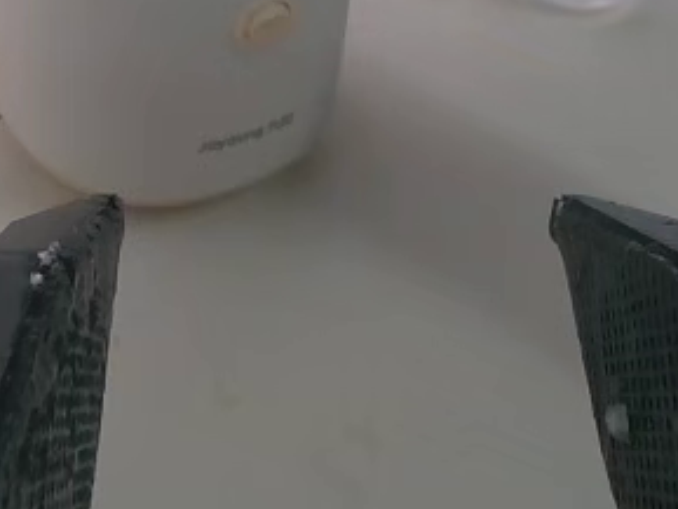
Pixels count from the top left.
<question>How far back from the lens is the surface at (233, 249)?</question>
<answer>12.7 inches.</answer>
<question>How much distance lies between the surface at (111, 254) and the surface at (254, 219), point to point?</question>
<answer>9.4 inches</answer>
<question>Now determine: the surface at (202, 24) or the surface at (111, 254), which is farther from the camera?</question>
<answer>The surface at (202, 24) is more distant.</answer>
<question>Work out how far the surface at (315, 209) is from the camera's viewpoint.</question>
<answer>Roughly 13.3 inches.</answer>
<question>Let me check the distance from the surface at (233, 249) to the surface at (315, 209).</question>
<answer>Best guess: 1.4 inches.</answer>
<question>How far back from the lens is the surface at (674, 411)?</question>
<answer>It's 3.1 inches away.</answer>
